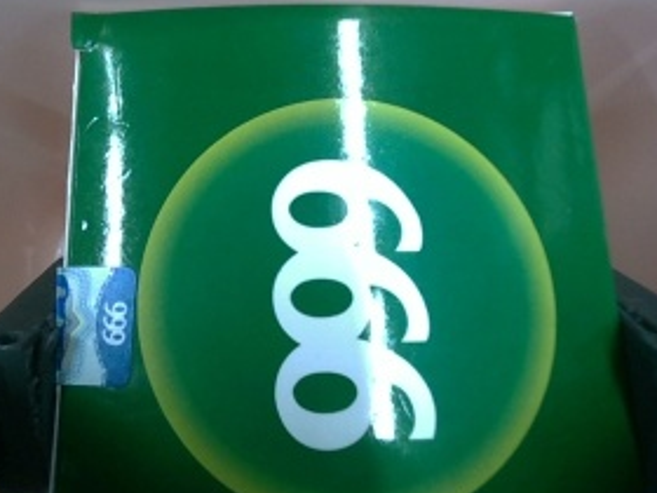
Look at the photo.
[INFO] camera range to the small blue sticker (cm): 6.8
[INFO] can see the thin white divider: no
